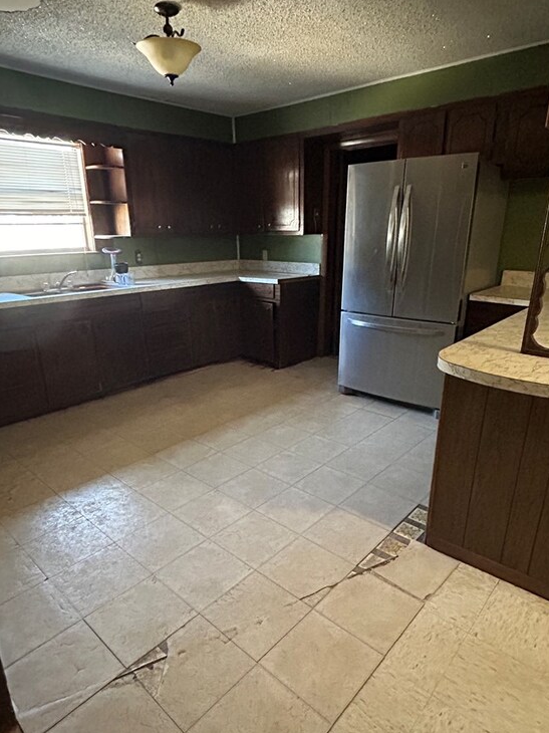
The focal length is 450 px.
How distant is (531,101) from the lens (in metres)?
3.13

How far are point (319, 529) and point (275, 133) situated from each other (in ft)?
13.4

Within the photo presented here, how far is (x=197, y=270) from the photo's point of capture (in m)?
4.99

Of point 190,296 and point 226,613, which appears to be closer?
point 226,613

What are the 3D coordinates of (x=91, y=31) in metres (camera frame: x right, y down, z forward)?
(-1.11, -2.02, 2.80)

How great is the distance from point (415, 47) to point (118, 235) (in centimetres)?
278

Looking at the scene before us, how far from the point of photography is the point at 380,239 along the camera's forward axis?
11.1 ft

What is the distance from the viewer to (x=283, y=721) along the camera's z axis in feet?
4.18

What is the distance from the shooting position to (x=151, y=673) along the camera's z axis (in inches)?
55.9

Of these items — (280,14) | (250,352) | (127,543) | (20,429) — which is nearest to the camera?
(127,543)

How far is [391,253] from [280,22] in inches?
61.8

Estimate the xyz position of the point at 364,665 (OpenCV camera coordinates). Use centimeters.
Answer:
(30, 99, 144)

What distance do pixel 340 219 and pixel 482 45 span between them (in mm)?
1891

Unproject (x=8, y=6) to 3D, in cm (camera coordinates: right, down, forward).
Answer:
(-142, -192, 248)

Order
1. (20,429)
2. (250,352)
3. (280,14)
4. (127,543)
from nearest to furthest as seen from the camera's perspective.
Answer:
1. (127,543)
2. (280,14)
3. (20,429)
4. (250,352)

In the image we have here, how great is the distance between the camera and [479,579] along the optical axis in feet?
5.94

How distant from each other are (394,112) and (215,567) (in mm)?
3765

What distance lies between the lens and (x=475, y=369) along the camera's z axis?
1.59 meters

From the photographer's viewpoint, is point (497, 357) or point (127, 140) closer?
point (497, 357)

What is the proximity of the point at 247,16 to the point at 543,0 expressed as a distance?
161cm

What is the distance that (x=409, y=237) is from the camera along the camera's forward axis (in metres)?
3.22

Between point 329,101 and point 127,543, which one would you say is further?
point 329,101

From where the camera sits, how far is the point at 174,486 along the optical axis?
2488 millimetres
